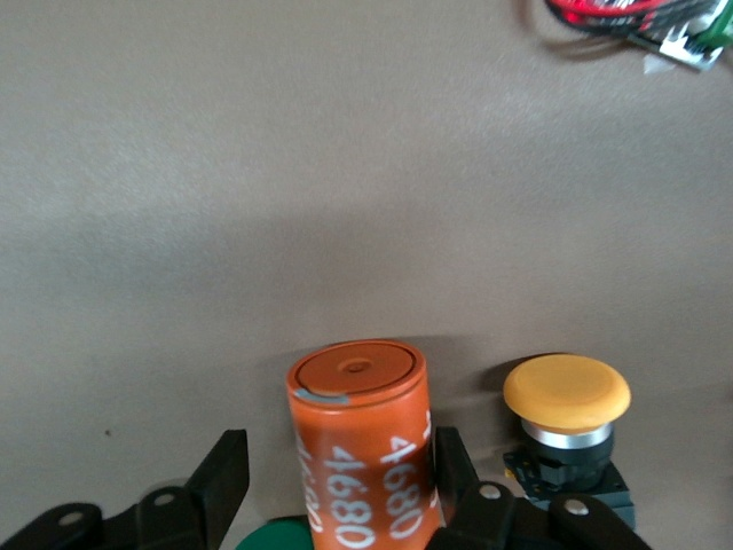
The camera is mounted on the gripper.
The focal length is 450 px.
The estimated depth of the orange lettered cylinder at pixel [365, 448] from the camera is 12.7 cm.
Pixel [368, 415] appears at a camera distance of 12.5 cm.
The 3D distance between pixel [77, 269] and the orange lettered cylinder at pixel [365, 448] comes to 12.4 cm.
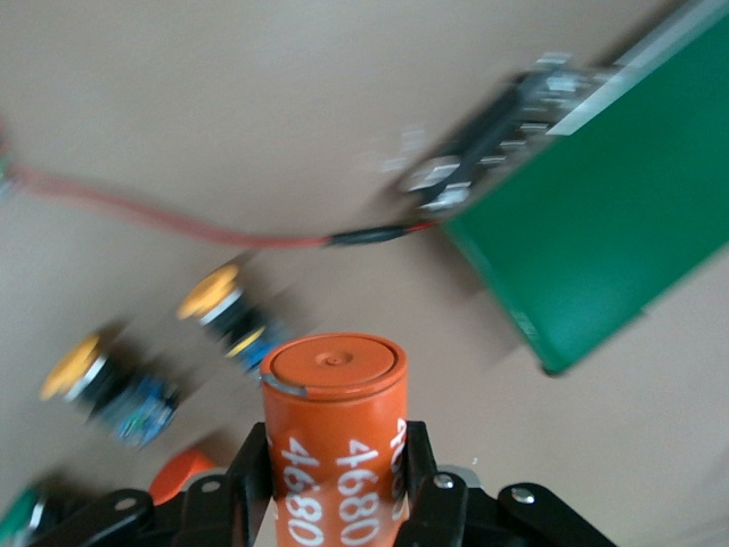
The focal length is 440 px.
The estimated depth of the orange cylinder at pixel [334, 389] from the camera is 11.8 cm.
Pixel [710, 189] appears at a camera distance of 27.6 cm.
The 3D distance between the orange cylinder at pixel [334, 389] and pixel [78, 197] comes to 23.9 cm.
